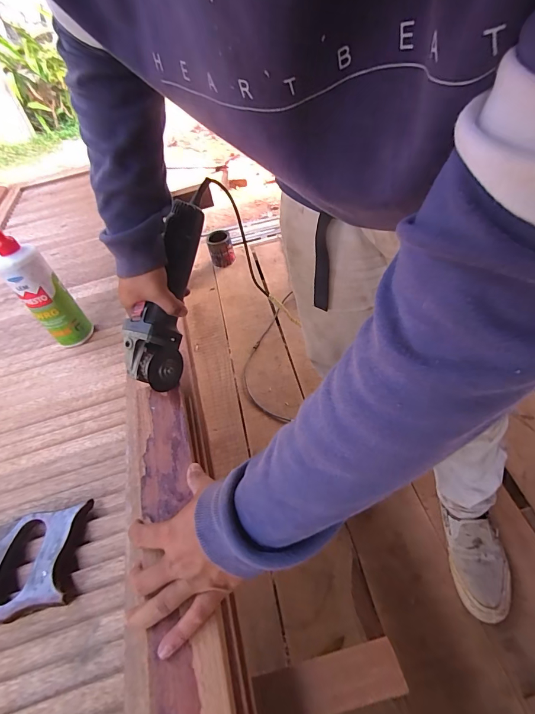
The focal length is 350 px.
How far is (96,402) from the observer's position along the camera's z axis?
1.844 feet

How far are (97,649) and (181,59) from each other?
0.506 m

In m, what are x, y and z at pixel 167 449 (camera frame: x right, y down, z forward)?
(-0.123, 0.112, 0.441)

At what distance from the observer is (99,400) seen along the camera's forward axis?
22.22 inches

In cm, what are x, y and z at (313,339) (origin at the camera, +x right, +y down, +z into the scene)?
(7.9, -3.2, 60.4)

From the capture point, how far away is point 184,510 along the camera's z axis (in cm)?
34.5

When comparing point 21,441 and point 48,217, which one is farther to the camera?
point 48,217

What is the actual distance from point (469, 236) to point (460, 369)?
51 mm

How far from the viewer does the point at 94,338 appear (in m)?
0.662

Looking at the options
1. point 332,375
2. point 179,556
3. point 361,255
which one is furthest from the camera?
point 361,255

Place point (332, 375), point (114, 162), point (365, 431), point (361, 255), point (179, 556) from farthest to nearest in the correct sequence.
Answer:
point (361, 255) > point (114, 162) > point (179, 556) > point (332, 375) > point (365, 431)

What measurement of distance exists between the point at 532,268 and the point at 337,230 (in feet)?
1.199

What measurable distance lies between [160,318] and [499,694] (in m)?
0.850

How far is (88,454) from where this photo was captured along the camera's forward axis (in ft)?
1.659

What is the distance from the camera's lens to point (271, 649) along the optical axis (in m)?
0.714

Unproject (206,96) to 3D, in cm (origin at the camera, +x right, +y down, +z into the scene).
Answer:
(-3.9, -16.5, 21.8)

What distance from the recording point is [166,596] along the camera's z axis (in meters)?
0.323

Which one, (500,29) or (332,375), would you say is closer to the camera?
(500,29)

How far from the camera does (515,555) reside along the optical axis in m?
0.771

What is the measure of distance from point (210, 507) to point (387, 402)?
0.216m

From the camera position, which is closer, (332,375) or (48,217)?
(332,375)

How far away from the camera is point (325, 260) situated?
0.485m

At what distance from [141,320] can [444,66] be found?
0.419 m
